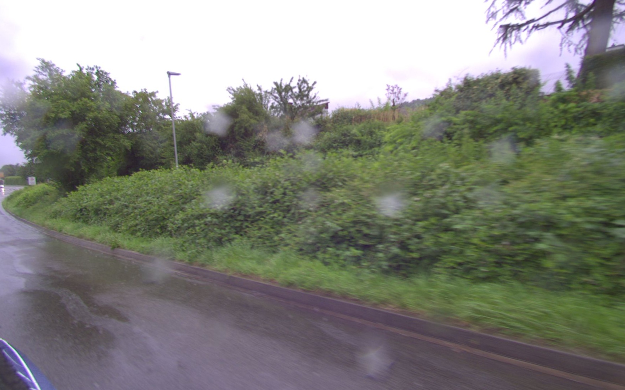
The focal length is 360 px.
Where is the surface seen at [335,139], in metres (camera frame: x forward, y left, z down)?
(16.23, -1.04, -2.45)

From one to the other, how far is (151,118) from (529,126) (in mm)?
23983

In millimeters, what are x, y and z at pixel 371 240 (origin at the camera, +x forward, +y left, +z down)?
(5730, -948, 706)

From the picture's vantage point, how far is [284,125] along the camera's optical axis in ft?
61.3

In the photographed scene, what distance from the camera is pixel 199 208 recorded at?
8.17 m

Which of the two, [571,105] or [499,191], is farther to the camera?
[571,105]

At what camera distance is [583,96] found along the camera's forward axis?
36.5 feet

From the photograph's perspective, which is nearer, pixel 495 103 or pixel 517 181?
pixel 517 181

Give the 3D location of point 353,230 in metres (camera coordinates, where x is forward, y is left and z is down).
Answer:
(5.76, -0.66, 0.56)

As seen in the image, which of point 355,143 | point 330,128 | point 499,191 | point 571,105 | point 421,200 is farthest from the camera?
point 330,128

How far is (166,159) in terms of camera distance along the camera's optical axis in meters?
22.8

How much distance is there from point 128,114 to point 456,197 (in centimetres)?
2461

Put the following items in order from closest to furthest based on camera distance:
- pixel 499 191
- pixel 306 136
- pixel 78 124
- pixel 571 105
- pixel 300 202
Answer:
pixel 499 191 < pixel 300 202 < pixel 571 105 < pixel 306 136 < pixel 78 124

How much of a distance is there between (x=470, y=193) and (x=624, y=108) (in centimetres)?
754

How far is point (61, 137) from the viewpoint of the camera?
2048 centimetres

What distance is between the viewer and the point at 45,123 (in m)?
20.8

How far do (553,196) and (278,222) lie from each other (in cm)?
459

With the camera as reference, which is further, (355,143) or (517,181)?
(355,143)

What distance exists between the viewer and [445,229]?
497 cm

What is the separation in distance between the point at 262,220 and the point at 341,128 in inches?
369

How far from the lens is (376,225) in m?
5.95

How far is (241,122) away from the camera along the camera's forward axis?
58.8 ft

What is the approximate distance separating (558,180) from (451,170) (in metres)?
1.45
